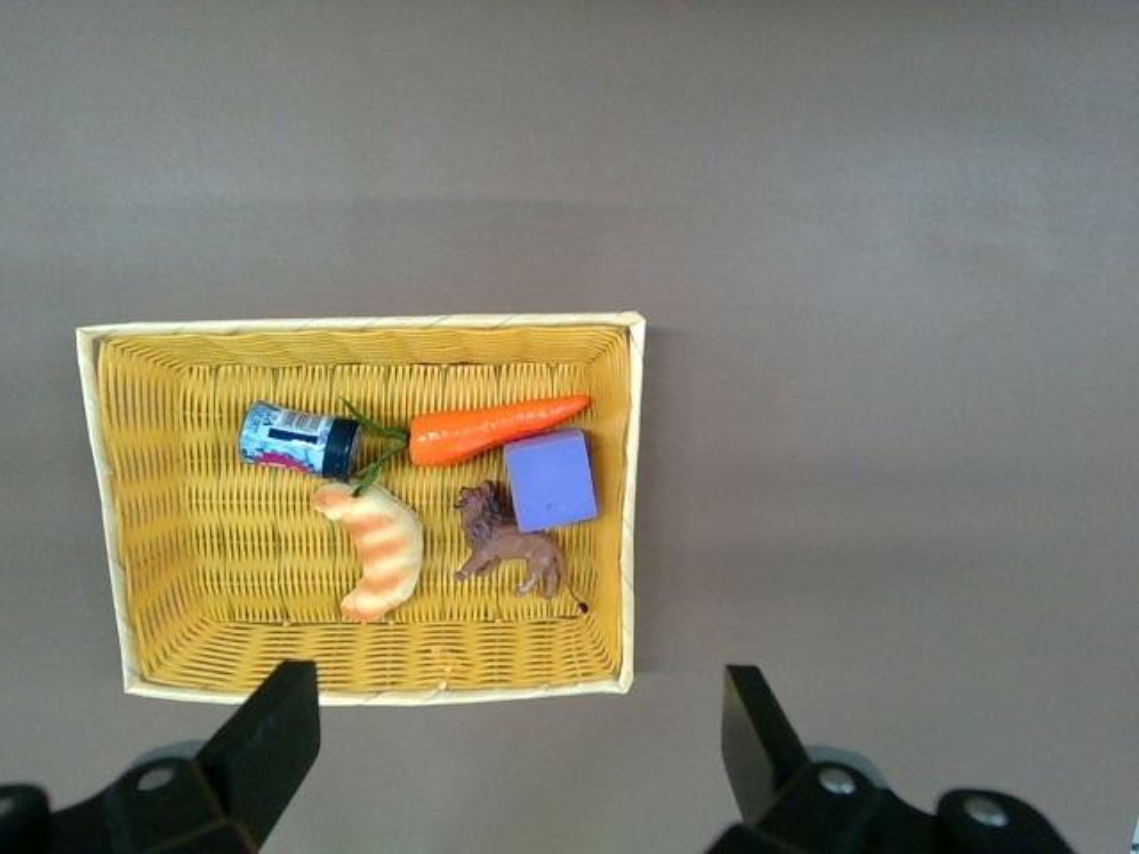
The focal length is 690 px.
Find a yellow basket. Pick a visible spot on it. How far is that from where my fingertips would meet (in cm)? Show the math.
Where the fingertips would meet: pixel (528, 680), depth ≈ 16.4 cm
Yellow basket: pixel (365, 668), depth ≈ 54.3 cm
Forward = object depth − fingertip depth = 54.3 − 16.4 = 37.9 cm
Right of the fingertips ≈ -15.4 cm
Down from the fingertips ≈ 12.9 cm
Total distance = √(forward² + right² + down²) = √(37.9² + (-15.4)² + 12.9²) = 42.9 cm
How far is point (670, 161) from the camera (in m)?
0.53
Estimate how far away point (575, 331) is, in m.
0.49
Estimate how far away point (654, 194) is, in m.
0.53
